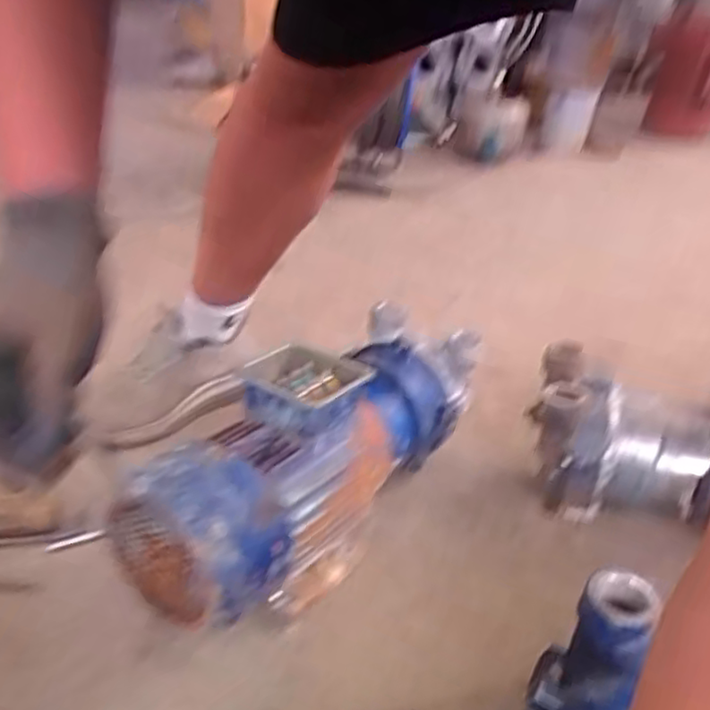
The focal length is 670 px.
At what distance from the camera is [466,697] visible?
22.95 inches

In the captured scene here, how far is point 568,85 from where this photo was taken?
272.9 cm

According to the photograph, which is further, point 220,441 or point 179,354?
point 179,354

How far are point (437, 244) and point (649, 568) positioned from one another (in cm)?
121.2

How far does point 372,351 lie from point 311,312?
576 mm

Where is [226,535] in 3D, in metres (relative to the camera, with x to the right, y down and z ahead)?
(-0.106, 0.149, 0.528)

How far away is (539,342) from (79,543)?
1.336 metres

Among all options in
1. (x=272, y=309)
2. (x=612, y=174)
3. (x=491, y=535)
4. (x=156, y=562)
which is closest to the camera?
(x=156, y=562)

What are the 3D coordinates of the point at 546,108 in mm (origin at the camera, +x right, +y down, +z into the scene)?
(686, -875, 2673)

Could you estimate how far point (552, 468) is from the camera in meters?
0.778

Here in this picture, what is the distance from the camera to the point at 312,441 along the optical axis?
0.646 m

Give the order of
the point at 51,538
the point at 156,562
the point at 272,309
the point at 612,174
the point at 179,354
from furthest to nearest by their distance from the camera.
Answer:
1. the point at 612,174
2. the point at 272,309
3. the point at 179,354
4. the point at 51,538
5. the point at 156,562

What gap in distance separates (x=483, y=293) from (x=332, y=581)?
123.5cm

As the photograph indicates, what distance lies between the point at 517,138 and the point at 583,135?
42.4cm

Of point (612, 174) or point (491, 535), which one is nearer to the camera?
point (491, 535)

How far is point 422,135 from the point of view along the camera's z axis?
2.744 metres

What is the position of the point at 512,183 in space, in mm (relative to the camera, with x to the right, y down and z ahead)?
(469, -506, 2182)

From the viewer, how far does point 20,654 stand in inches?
22.89

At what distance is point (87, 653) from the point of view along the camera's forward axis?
59.8 cm

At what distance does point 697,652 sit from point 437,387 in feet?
2.273

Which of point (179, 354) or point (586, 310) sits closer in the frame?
point (179, 354)

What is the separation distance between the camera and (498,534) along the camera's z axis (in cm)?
79.0

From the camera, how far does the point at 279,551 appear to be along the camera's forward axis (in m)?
0.567
